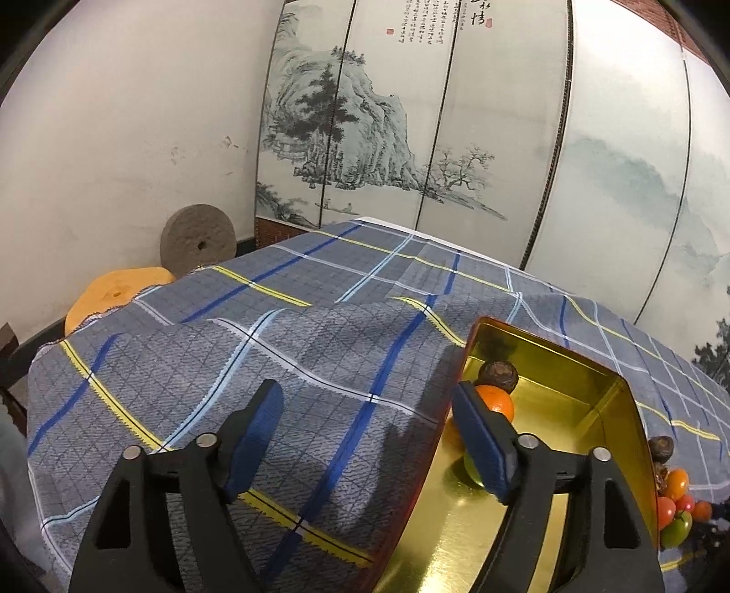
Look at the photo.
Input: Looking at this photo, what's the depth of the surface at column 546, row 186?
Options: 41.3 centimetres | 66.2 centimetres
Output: 66.2 centimetres
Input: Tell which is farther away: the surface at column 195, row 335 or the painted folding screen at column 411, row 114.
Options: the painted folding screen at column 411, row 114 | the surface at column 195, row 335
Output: the painted folding screen at column 411, row 114
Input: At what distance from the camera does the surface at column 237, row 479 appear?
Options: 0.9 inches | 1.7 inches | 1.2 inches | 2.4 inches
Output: 2.4 inches
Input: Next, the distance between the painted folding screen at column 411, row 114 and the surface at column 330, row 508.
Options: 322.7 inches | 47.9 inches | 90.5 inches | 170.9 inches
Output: 47.9 inches
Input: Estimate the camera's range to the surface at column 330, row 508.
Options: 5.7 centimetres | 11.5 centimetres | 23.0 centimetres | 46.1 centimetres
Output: 11.5 centimetres
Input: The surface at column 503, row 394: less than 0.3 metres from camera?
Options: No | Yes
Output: Yes
